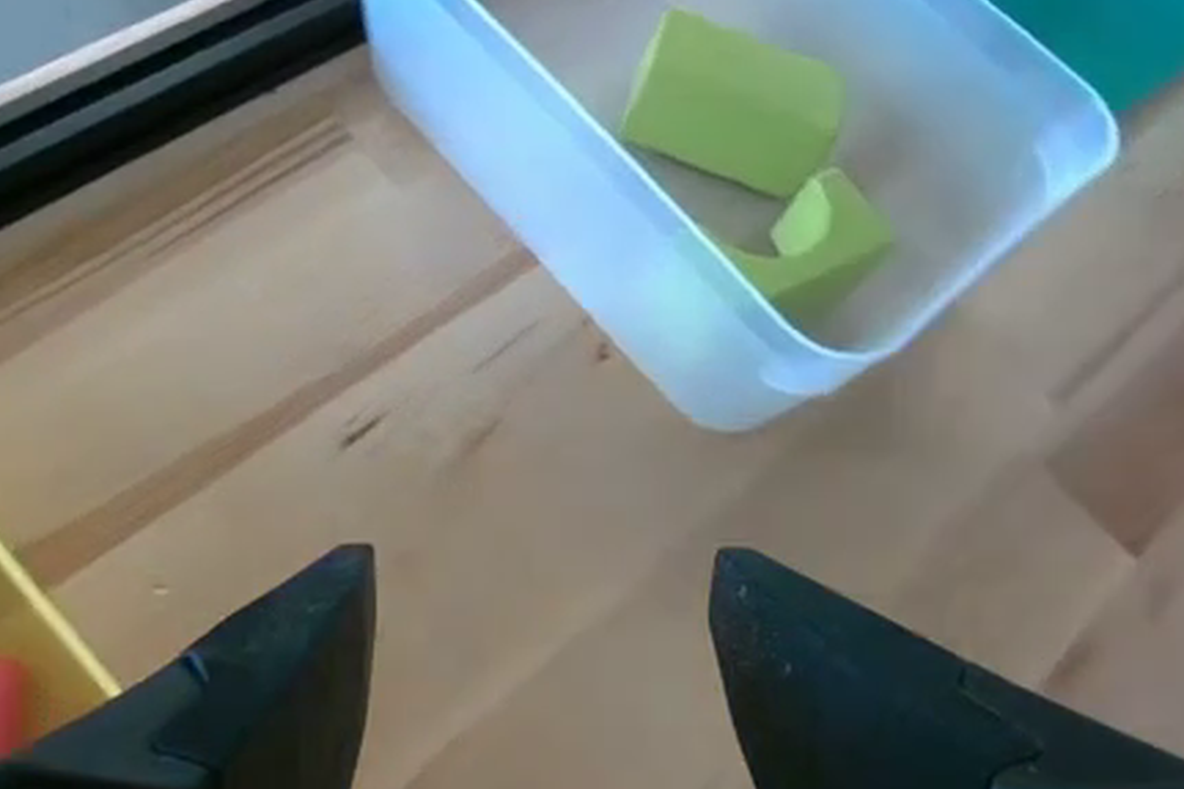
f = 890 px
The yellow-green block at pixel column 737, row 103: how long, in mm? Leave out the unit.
61
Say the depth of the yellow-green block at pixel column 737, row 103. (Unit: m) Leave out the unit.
0.264
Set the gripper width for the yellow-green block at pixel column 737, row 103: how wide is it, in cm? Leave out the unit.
3.9
